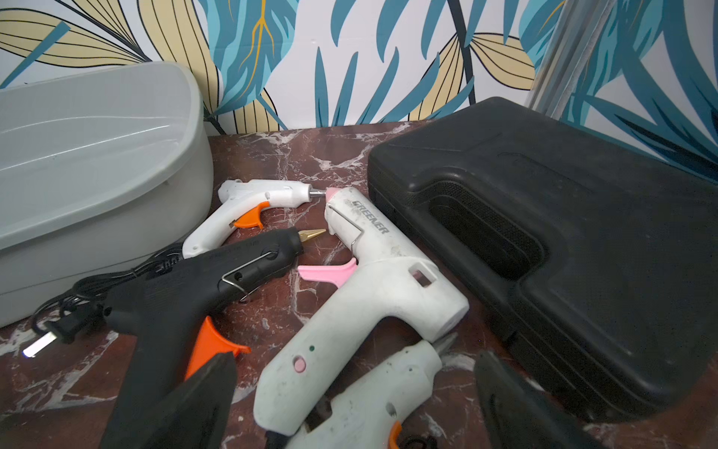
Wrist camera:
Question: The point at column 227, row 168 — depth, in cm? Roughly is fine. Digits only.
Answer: 34

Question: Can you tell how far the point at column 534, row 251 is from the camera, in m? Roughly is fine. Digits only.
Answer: 0.17

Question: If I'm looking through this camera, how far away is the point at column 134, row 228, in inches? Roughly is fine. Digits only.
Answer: 8

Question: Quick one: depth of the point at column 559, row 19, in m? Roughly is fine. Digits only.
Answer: 0.34

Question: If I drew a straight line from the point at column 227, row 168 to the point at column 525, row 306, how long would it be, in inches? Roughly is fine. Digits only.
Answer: 14

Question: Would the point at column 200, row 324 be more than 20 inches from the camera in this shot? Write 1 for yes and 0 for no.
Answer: 0

